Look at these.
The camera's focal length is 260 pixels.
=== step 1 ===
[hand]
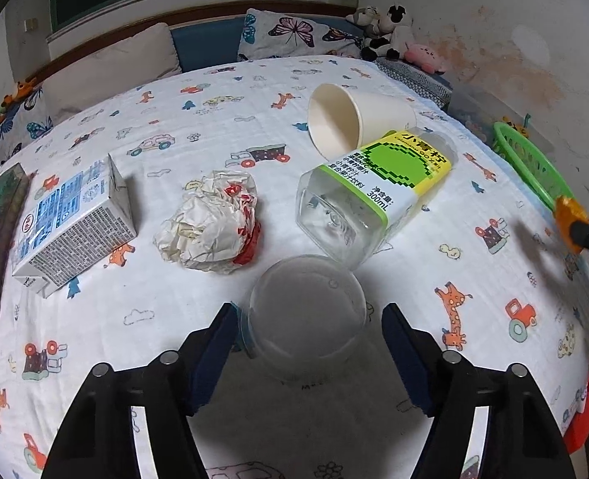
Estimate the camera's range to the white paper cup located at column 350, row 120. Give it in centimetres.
Its depth is about 19.5 centimeters.

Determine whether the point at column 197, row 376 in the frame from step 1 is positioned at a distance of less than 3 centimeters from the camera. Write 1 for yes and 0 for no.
0

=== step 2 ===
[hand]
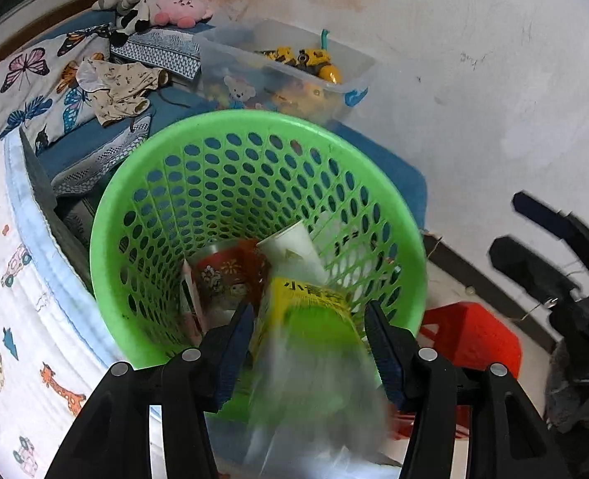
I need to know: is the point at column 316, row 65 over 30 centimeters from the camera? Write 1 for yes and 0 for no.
1

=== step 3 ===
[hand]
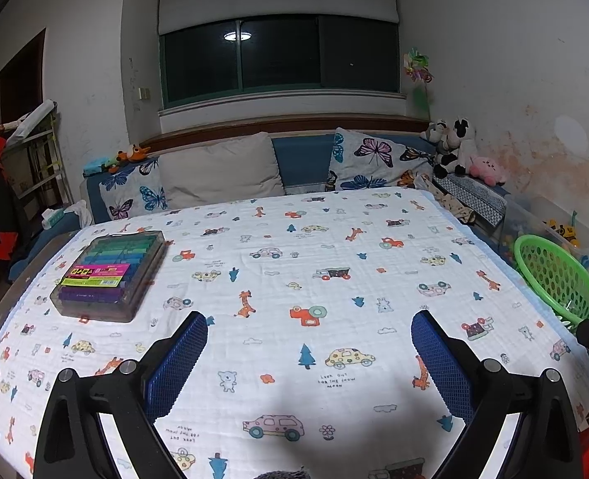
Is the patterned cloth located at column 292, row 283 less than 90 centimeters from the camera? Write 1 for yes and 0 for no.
1

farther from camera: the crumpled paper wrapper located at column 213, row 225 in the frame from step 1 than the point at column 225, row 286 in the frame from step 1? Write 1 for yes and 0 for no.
0

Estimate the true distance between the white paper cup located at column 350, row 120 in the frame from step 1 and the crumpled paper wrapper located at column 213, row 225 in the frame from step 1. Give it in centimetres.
Straight line: 15.1 centimeters.

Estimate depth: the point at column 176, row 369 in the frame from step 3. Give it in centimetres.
Approximately 7.6 centimeters.

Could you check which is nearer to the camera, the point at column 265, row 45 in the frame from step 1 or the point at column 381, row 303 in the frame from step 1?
The point at column 381, row 303 in the frame from step 1, it seems.

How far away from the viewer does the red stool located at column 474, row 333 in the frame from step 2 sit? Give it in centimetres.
The camera is 40.6 centimeters from the red stool located at column 474, row 333 in the frame from step 2.

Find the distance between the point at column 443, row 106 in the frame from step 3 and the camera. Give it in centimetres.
I'd say 136.2 centimeters.

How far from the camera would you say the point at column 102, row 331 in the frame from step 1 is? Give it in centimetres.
Estimated at 11.7 centimeters.

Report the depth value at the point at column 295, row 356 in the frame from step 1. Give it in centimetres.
9.8 centimeters from the camera.

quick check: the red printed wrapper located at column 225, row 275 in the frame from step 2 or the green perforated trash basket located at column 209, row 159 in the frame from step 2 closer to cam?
That would be the green perforated trash basket.

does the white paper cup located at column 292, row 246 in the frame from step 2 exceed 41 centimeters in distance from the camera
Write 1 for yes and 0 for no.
0

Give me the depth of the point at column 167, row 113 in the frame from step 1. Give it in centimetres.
It's about 26.5 centimeters away.

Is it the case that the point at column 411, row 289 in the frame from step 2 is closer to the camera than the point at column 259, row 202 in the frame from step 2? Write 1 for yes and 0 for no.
1

